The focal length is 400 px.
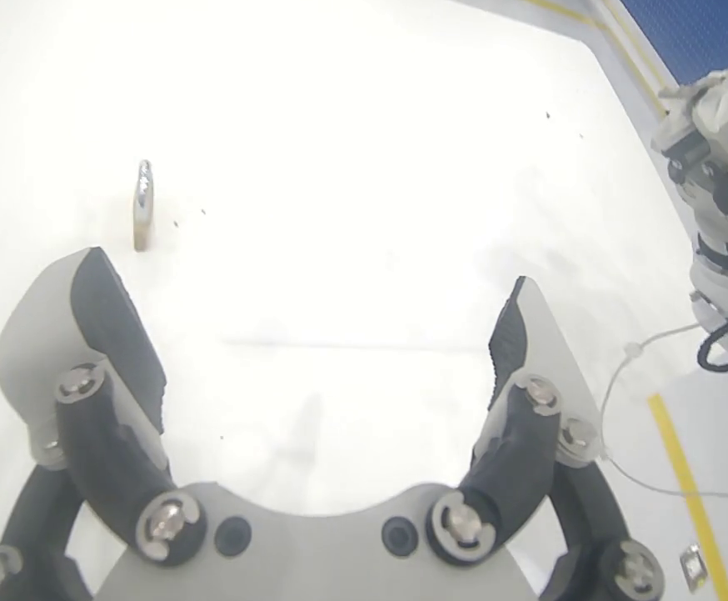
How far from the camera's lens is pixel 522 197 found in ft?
1.621

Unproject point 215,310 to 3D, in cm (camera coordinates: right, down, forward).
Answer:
(-10.7, 0.8, 28.0)

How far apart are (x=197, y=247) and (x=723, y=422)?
7.957 ft

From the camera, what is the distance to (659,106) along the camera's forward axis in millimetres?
2766

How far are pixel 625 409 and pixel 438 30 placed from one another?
52.9cm

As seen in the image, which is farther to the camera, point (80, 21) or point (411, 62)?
point (411, 62)

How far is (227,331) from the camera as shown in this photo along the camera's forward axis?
0.281 m

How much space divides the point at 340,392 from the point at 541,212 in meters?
0.353

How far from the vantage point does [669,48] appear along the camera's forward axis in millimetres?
2600

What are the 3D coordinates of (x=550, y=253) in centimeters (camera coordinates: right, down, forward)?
(21.9, -5.5, 48.6)

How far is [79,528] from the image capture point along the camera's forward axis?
21.2 cm

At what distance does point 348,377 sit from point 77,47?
0.345m

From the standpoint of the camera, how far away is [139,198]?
0.220m

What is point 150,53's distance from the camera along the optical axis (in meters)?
0.306

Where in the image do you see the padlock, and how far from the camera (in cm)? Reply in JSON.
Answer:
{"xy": [142, 209], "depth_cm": 22.7}

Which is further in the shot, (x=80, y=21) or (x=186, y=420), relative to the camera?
(x=80, y=21)

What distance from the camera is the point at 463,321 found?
38.8cm
